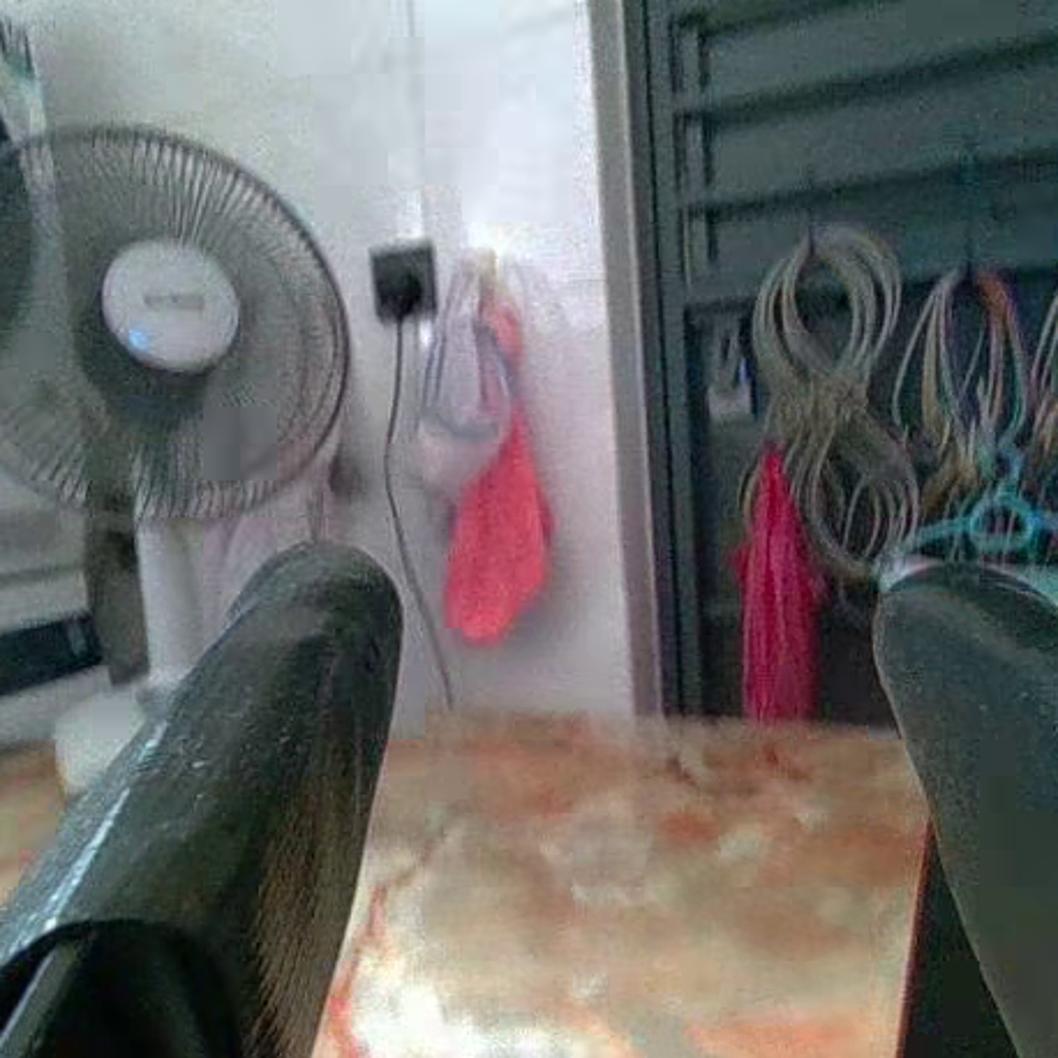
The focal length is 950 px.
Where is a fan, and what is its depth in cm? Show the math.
Pixel: (128, 324)
Opposite edges: (17, 476), (345, 364)
Apparent size = √((345 - 17)² + (476 - 364)²) = 347 px
Actual size ≈ 28.9 cm
Distance = focal length × actual size / apparent size = 950 × 28.9 / 347 = 79.1 cm
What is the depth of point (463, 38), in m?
1.05
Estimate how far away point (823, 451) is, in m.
1.00
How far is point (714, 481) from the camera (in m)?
1.07
